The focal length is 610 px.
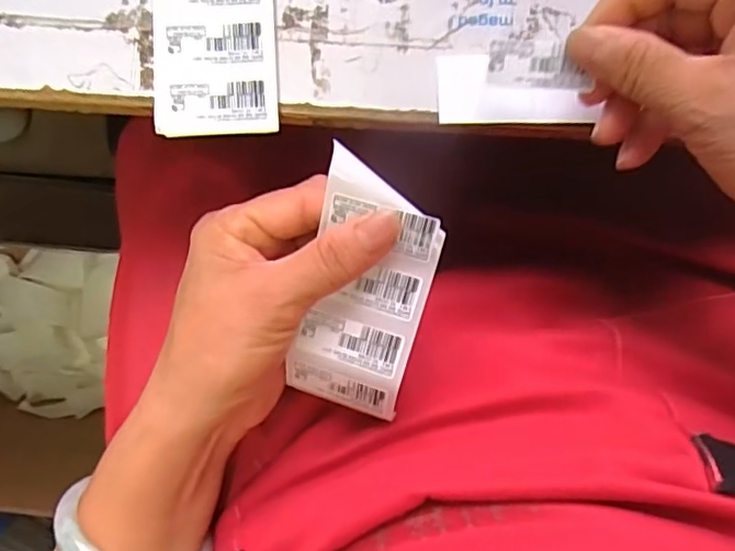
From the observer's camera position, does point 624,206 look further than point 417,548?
Yes

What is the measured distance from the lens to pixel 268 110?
279 millimetres

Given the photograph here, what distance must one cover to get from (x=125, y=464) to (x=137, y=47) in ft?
0.612

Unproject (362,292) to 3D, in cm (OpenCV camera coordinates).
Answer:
(-0.2, 0.7, 25.8)

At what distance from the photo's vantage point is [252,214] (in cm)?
25.6

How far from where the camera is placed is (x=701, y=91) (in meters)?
0.215

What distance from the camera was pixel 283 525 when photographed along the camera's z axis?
26.7cm

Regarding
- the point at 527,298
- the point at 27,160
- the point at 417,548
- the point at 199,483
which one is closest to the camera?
the point at 417,548

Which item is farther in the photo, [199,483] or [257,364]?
[199,483]

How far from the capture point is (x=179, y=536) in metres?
0.265

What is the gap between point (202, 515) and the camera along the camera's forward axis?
0.273 m

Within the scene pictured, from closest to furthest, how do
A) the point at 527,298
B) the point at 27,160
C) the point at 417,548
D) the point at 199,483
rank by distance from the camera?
the point at 417,548 < the point at 199,483 < the point at 527,298 < the point at 27,160

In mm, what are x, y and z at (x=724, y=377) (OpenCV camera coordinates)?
(175, 50, 301)

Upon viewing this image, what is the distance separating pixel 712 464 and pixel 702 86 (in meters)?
0.141

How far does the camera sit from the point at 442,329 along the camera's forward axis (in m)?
0.324

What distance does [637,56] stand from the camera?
229 millimetres

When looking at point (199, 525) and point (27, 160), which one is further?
point (27, 160)

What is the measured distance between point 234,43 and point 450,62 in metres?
0.099

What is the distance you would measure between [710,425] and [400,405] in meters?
0.145

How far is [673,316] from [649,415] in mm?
95

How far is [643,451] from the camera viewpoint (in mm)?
239

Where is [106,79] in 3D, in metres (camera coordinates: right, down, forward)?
(-0.122, -0.092, 0.287)

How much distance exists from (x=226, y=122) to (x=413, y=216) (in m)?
0.100
